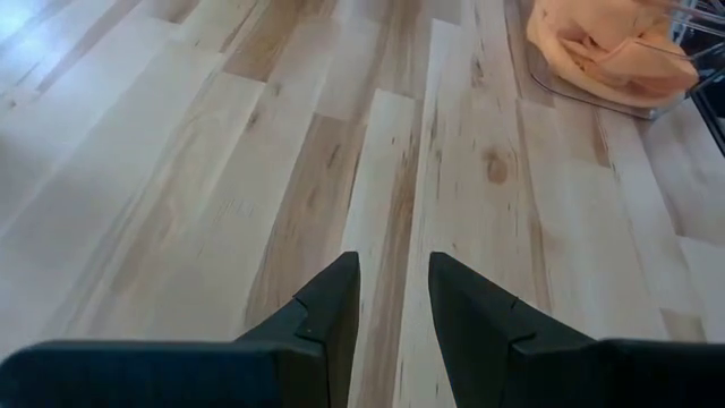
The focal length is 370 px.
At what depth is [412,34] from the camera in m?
0.38

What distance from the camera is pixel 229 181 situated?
0.24 metres

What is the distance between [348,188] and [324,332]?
20.0 cm

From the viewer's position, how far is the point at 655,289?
262mm

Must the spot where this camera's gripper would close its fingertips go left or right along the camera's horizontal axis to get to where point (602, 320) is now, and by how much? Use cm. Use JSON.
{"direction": "right", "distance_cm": 14.7}

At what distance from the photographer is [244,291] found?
205 mm

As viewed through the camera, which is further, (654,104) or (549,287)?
(654,104)

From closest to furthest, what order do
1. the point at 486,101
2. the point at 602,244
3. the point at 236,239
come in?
the point at 236,239, the point at 602,244, the point at 486,101

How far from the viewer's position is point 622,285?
259 millimetres

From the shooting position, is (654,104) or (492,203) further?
(654,104)

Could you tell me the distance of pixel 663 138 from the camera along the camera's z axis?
0.37m

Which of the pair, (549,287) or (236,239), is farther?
(549,287)

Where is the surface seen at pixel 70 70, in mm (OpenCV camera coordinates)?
(-215, -100, 265)

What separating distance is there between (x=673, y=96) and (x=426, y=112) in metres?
0.26

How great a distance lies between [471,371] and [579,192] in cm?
28.0

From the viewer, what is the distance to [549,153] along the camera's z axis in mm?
321

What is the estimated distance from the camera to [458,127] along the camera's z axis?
315 mm

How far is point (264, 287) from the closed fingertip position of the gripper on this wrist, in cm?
12.3

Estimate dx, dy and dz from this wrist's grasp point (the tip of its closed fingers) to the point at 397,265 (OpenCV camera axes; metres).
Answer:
(0.010, 0.018, 0.123)

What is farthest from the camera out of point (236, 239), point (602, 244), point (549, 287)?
point (602, 244)

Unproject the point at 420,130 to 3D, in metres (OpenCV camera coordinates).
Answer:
(0.046, -0.063, 0.305)

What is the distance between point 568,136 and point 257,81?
11.11 inches

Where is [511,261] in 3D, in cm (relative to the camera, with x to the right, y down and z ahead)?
(10.1, 3.7, 25.1)

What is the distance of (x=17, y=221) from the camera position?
0.20m

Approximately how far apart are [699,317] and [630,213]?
87 mm

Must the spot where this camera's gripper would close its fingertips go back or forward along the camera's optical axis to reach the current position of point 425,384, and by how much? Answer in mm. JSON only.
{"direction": "forward", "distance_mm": 88}

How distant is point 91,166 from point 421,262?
0.715ft
